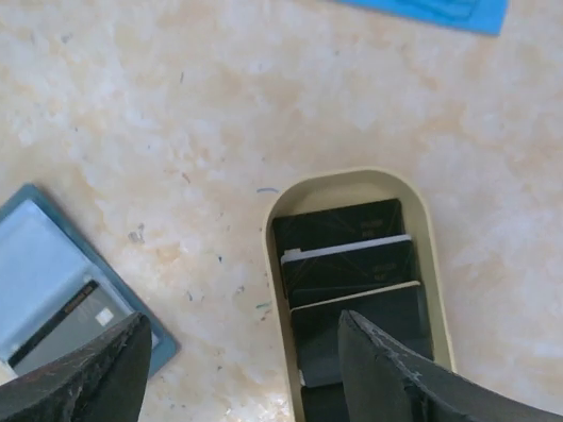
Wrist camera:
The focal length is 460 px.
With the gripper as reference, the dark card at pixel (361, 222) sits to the right.
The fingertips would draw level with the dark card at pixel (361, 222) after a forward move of 5.2 in.
